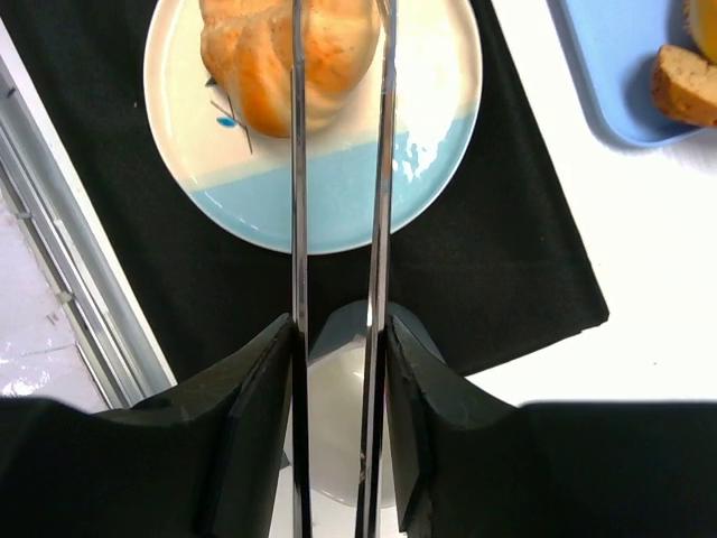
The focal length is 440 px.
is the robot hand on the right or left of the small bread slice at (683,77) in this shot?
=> left
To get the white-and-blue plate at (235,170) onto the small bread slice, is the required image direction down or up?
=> up
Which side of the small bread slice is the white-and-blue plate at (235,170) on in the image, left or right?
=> left
